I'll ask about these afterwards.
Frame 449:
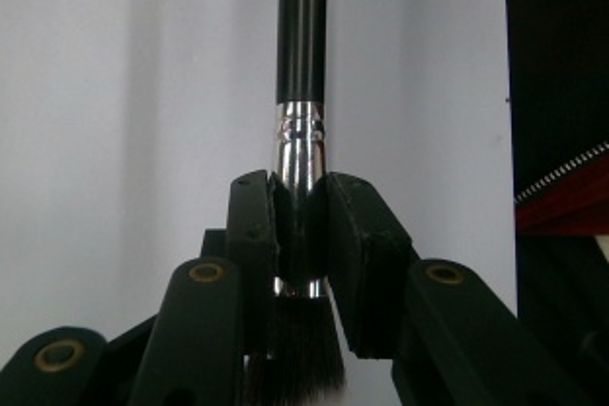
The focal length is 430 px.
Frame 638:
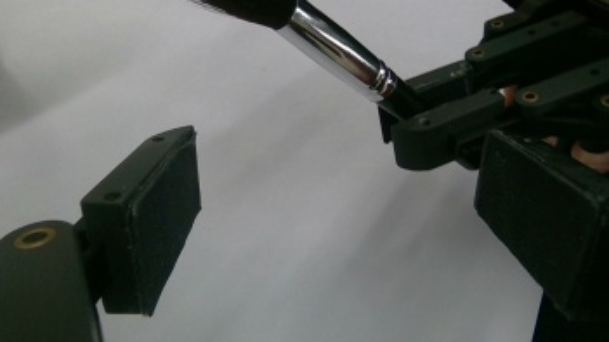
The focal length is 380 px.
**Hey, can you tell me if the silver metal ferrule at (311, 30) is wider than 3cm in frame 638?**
nope

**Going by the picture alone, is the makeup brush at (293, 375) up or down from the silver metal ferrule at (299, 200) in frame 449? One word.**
down

